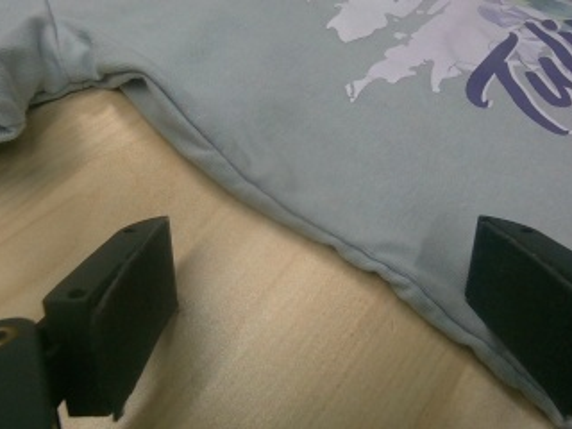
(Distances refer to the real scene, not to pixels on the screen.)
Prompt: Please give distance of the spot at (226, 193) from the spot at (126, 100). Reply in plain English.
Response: About 5 centimeters.

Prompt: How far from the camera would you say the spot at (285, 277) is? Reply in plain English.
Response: About 11 centimeters.

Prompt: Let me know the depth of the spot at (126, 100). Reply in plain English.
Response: I'd estimate 14 centimeters.

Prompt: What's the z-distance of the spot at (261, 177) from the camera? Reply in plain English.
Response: That's 12 centimeters.

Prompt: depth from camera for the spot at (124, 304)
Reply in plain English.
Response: The spot at (124, 304) sits about 7 centimeters away.

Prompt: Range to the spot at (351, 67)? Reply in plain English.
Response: The camera is 14 centimeters from the spot at (351, 67).

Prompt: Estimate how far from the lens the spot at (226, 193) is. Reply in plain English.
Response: 12 centimeters from the camera.

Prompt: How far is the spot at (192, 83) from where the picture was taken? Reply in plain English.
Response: Looks like 14 centimeters.

